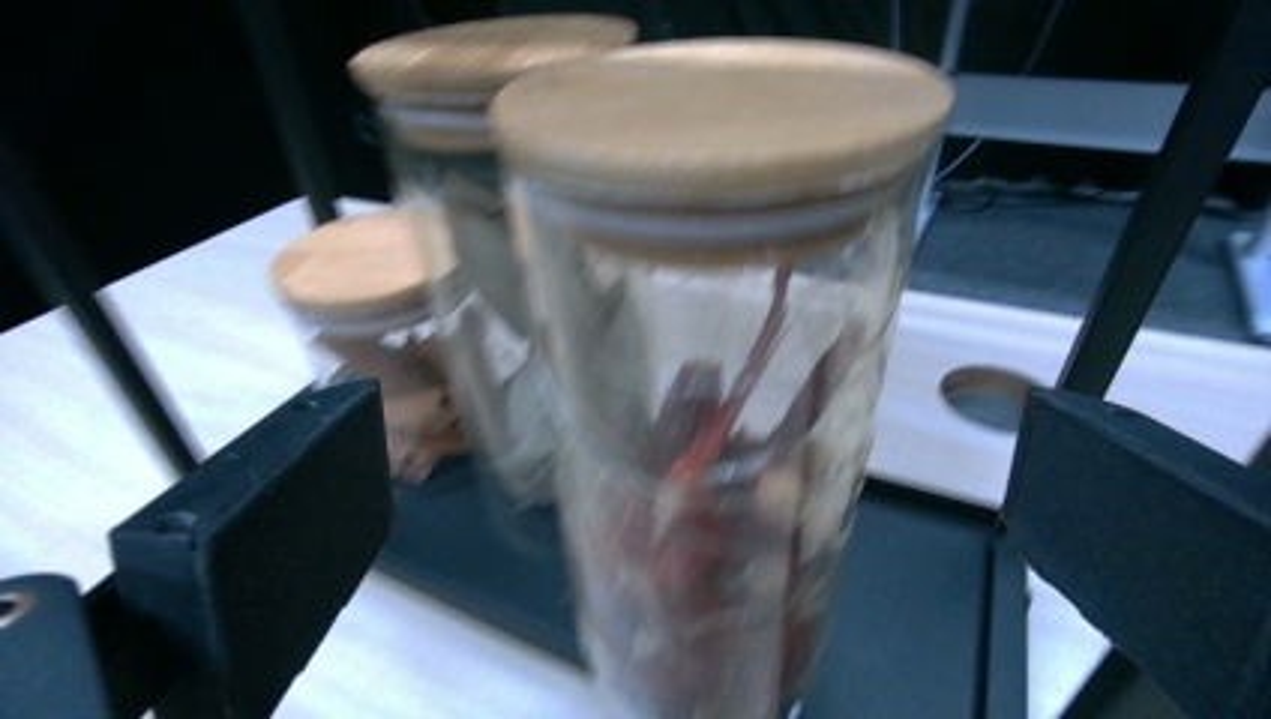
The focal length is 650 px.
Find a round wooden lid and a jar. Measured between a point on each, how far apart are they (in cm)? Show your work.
Round wooden lid: pixel (460, 58), depth: about 14.1 cm
Jar: pixel (352, 277), depth: about 20.3 cm
Gap in the image plane: about 6.4 cm
Depth gap = 20.3 - 14.1 = 6.2 cm
Distance = sqrt(gap in the image plane^2 + depth gap^2) = sqrt(6.4^2 + 6.2^2) = 8.9 cm
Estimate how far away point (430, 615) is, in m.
0.224
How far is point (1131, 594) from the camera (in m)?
0.070
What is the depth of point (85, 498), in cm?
28.1
